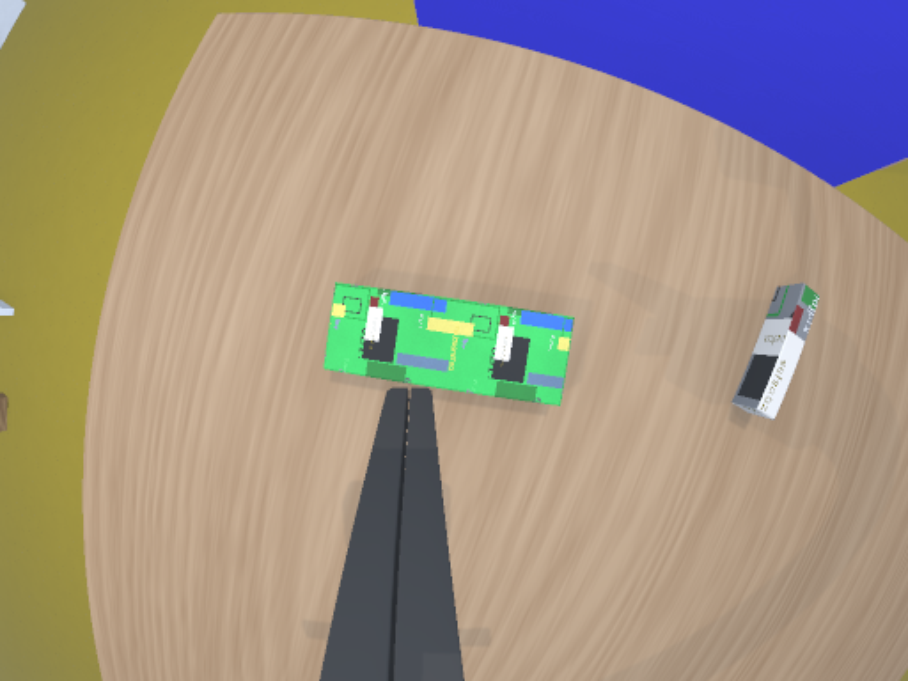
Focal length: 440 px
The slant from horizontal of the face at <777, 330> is 89°.
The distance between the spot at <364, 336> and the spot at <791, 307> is 8.8 in.
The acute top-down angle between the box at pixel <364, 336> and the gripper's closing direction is 10°.
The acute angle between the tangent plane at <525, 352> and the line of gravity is 90°.
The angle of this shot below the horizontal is 87°.
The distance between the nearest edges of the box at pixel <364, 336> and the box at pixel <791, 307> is 4.2 in.
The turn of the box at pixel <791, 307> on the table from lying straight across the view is 63°.
